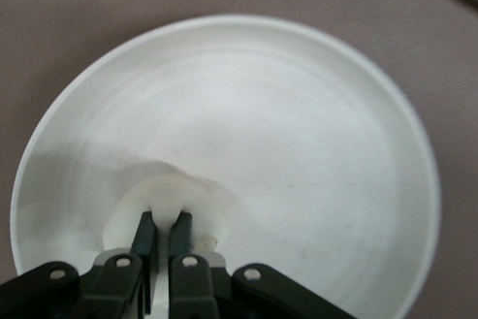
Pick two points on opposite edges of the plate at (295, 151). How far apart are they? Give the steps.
Actual span ≈ 18.6 cm
Edge pixels: (37, 127), (438, 193)
Apparent span = √((438 - 37)² + (193 - 127)²) = 406 px
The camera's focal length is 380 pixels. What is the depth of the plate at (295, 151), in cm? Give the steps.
Distance from the camera = focal length × actual span / apparent span = 380 × 18.6 / 406 = 17.4 cm
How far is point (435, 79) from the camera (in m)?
0.184
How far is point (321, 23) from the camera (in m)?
0.176
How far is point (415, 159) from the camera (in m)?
0.173
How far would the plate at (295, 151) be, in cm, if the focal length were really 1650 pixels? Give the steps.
Distance from the camera = focal length × actual span / apparent span = 1650 × 18.6 / 406 = 75.6 cm
